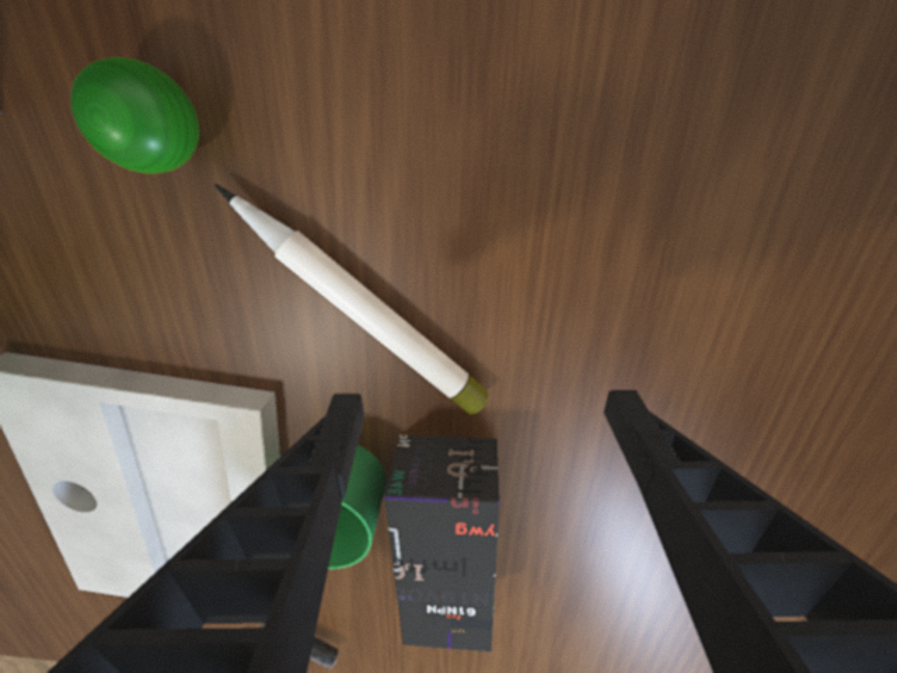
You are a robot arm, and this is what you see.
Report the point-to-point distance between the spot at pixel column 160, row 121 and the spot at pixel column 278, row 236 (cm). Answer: 4.4
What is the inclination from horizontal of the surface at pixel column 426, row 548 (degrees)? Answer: 0
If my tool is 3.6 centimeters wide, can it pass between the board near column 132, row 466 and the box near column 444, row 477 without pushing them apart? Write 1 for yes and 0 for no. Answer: 1
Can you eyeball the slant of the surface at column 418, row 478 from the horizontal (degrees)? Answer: 90
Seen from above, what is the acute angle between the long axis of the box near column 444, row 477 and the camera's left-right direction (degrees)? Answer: 89
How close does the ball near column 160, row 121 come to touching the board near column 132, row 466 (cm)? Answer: 9.4
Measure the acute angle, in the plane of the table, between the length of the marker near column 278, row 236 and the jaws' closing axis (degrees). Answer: 43
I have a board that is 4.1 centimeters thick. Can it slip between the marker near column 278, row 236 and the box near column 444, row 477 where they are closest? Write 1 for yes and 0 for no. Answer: 0
